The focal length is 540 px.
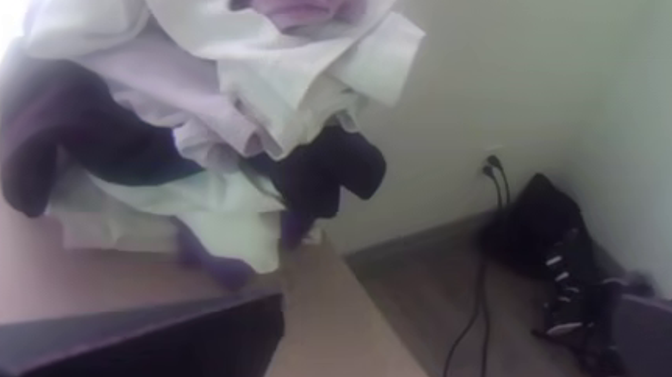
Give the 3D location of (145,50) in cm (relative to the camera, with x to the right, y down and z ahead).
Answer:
(-12.9, -8.8, 33.2)

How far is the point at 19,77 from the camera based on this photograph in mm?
357

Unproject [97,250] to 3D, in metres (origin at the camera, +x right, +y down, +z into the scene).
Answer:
(-0.183, 0.047, 0.378)

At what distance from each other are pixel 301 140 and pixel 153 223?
0.138m

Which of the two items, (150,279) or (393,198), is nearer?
(150,279)

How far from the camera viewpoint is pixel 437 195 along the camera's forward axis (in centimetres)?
147.8

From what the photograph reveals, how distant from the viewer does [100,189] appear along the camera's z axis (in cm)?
37.2

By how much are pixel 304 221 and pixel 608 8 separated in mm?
1193

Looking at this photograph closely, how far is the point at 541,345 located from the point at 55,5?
1.515 meters

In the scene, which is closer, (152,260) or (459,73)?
(152,260)

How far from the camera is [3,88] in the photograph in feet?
1.195

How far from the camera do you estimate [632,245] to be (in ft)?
5.051

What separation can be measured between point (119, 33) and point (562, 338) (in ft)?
4.976

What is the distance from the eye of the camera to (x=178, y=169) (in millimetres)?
336

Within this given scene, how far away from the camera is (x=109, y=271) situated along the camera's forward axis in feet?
1.206

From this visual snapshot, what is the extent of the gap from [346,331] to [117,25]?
0.865 ft

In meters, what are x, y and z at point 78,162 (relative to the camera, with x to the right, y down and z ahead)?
(-0.197, -0.017, 0.372)

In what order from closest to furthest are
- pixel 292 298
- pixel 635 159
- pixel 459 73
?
1. pixel 292 298
2. pixel 459 73
3. pixel 635 159

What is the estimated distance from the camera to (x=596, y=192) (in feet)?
5.313

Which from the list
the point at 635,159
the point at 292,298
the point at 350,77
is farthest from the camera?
the point at 635,159

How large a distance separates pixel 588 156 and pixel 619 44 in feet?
1.369

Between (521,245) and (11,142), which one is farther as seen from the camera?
(521,245)

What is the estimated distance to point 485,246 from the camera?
5.534ft
